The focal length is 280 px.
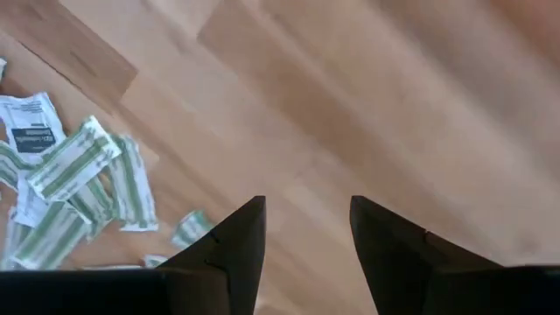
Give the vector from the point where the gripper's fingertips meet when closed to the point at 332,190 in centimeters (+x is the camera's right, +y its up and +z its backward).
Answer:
(2.6, -0.6, -10.8)

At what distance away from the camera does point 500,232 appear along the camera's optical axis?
21.5cm

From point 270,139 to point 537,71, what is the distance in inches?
7.22

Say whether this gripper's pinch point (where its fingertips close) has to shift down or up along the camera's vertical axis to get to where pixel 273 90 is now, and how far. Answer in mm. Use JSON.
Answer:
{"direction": "up", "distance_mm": 66}

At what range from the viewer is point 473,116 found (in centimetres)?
19.5

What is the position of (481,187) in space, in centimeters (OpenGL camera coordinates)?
(14.5, -2.2, -20.7)

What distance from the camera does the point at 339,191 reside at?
217 mm

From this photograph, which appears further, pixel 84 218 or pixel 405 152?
pixel 84 218

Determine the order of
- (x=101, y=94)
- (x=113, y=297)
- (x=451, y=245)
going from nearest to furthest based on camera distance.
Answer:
(x=113, y=297) < (x=451, y=245) < (x=101, y=94)

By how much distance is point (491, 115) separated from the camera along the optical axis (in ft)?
0.637

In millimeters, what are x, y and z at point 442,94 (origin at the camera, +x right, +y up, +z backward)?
(108, 44, -193)

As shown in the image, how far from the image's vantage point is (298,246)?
0.758ft

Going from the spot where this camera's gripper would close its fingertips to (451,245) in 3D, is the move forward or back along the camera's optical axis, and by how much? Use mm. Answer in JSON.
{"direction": "back", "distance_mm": 43}

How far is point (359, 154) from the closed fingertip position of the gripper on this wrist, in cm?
11.0

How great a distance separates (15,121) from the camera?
21.8cm

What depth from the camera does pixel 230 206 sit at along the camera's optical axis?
22.7 cm

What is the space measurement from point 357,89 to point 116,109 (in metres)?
0.179

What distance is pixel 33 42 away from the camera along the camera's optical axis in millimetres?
206

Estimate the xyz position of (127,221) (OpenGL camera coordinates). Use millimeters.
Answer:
(-130, -53, -233)

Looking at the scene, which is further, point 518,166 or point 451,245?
point 518,166

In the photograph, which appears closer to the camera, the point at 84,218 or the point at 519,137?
the point at 519,137

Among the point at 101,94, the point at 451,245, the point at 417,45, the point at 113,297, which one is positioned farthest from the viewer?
the point at 101,94

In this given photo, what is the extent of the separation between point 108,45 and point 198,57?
66 millimetres

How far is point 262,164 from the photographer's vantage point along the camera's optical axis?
21.6 centimetres

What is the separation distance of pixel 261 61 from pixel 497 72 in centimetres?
15.8

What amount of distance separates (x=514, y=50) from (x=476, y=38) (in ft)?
0.084

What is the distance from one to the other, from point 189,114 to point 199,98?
1.4cm
